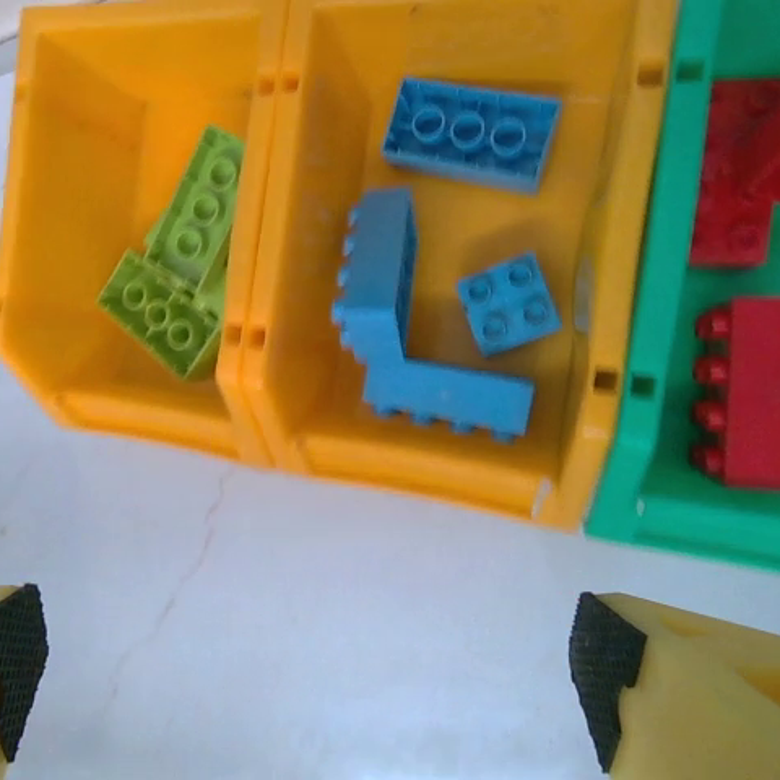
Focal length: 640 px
(1) Robot gripper question: is the lime green lego near (151, 304) more than 50 cm from the fingertips in a straight line?
Solution: No
(2) The red lego near (751, 333) is fixed in place; which horizontal direction should the lime green lego near (151, 304) be shifted to reach it?
Solution: Right
(3) Would the gripper's fingertips stop short of the red lego near (751, 333) on a forward move of 30 cm?
Solution: No
